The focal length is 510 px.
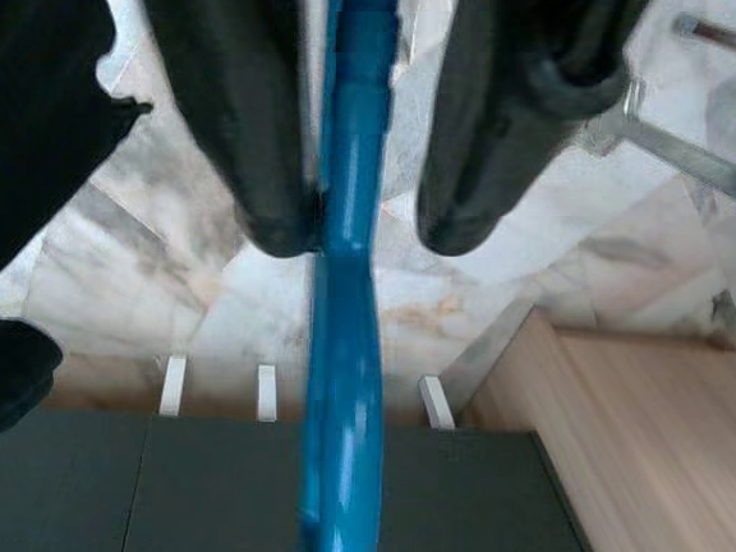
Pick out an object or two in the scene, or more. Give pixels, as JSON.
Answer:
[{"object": "hanger", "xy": [350, 303]}]

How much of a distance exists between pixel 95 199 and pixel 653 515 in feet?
3.296

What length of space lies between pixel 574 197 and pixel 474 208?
934 millimetres

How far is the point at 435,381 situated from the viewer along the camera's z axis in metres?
1.190

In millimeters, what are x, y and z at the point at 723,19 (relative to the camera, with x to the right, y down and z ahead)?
(538, -387, 796)

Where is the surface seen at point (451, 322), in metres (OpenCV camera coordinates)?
(0.177, 0.100, 1.103)

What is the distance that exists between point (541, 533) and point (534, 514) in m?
0.033

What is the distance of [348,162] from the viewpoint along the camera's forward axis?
8.7 cm

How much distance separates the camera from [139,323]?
98.0cm

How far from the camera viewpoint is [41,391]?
0.610ft

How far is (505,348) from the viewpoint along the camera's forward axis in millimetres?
1168

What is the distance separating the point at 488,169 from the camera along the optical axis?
8.0cm

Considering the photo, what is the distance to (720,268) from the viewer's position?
44.31 inches

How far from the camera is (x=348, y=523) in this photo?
3.16 inches

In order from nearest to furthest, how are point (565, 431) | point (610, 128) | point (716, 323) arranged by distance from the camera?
point (610, 128), point (565, 431), point (716, 323)

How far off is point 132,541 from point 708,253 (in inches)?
46.65

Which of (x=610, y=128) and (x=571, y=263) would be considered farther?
(x=571, y=263)

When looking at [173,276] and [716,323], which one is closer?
[173,276]
